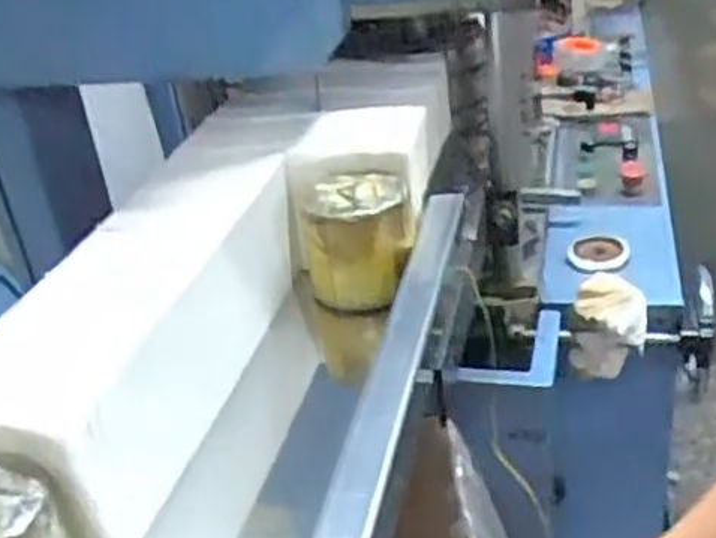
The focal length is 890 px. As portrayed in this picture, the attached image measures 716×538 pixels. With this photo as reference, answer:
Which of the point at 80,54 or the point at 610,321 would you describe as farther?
the point at 80,54

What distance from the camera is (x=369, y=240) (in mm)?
778

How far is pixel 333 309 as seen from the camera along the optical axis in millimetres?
798

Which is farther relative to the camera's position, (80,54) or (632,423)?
(80,54)

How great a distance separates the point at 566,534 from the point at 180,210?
0.702 m

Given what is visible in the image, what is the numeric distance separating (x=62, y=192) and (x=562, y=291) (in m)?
0.592

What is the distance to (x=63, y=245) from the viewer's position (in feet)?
3.410

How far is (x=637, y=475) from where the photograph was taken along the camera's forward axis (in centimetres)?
115.2

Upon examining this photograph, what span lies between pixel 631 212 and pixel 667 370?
11.79 inches

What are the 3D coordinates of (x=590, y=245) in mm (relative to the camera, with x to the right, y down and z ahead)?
(304, -31, 1160)

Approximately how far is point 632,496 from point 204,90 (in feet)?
2.464

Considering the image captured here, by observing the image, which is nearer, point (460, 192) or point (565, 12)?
point (460, 192)

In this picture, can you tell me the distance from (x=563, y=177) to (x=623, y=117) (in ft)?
0.812

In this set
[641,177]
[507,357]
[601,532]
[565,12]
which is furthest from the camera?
[565,12]

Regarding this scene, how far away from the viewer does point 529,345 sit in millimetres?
1060

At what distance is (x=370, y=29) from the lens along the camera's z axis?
101.2cm

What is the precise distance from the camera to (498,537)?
2.609 feet

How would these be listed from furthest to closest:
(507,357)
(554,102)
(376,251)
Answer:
(554,102) > (507,357) > (376,251)

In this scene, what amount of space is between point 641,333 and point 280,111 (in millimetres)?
482

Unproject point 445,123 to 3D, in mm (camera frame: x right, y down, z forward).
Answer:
(104, -169, 1067)

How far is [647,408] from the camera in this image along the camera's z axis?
111.7cm

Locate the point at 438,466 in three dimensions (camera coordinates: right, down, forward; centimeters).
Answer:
(8.0, 19.6, 87.1)

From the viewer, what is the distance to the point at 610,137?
1.527m
